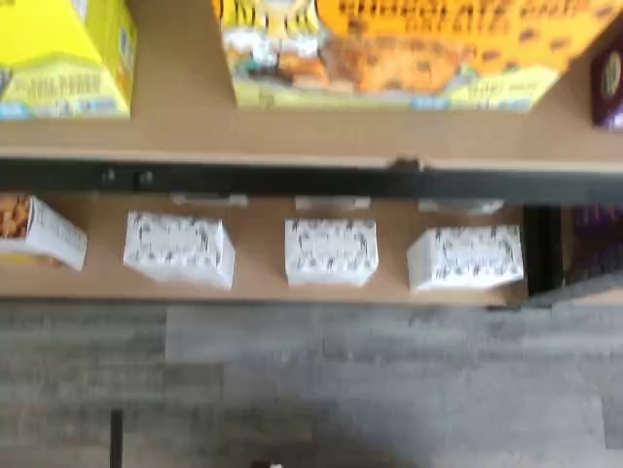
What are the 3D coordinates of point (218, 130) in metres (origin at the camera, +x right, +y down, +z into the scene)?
(-0.053, -0.060, 0.307)

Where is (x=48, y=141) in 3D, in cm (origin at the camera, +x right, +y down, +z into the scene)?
(-13.9, -5.3, 30.3)

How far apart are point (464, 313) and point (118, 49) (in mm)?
837

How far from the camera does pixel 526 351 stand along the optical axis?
100.5cm

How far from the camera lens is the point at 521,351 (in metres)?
1.005

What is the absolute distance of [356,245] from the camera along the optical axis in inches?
30.31

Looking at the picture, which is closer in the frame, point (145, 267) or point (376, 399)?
point (145, 267)

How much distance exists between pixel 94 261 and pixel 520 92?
80.7 cm

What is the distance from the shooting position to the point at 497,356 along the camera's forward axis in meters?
1.003

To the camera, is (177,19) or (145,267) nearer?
(177,19)

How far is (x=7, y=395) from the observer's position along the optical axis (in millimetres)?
979

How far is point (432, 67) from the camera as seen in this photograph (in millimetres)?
259

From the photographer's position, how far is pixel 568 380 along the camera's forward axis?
0.999 m

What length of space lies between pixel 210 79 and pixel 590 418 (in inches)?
36.52

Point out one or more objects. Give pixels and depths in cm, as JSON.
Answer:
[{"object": "orange box", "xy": [410, 49], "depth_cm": 24.4}, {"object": "top shelf", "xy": [196, 106], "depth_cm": 30.9}]

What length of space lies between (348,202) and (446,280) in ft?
0.661

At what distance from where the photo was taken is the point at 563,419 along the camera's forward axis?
0.987m

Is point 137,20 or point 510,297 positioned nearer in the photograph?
point 137,20
